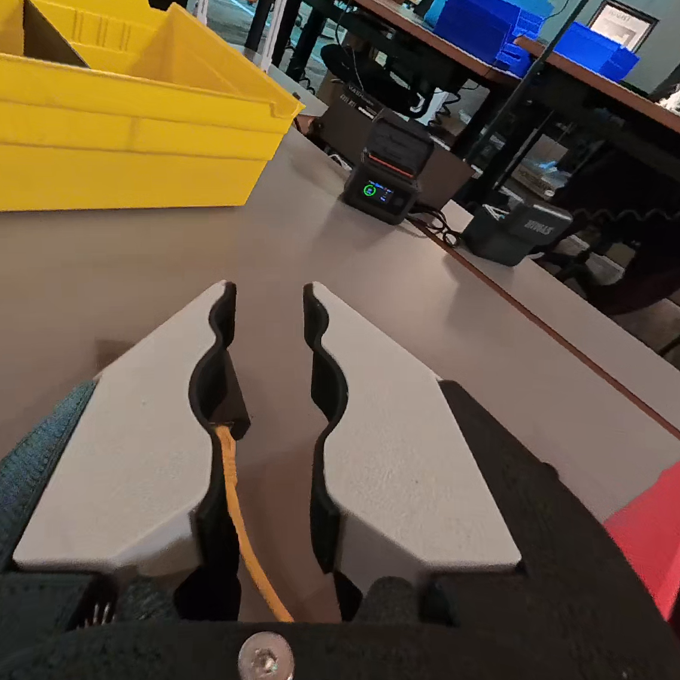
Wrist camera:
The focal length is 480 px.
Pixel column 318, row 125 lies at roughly 0.767 meters from the camera.
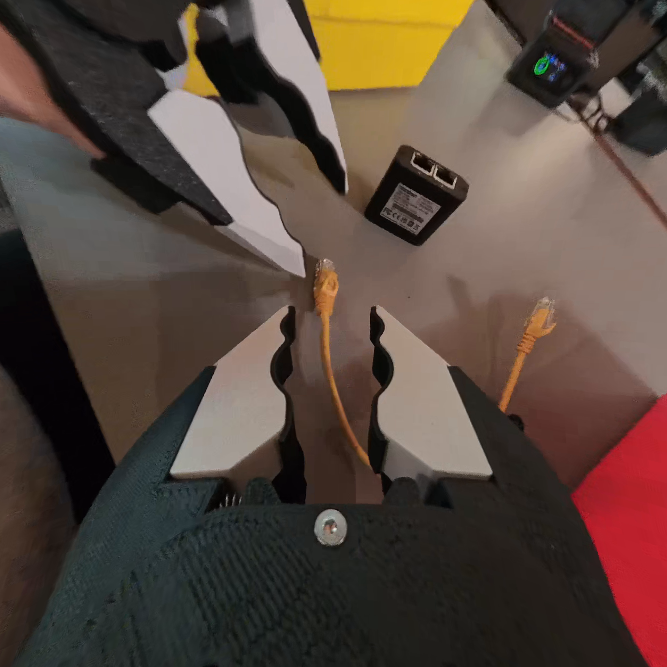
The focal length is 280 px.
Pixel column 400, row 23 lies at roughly 0.214 meters from the camera.
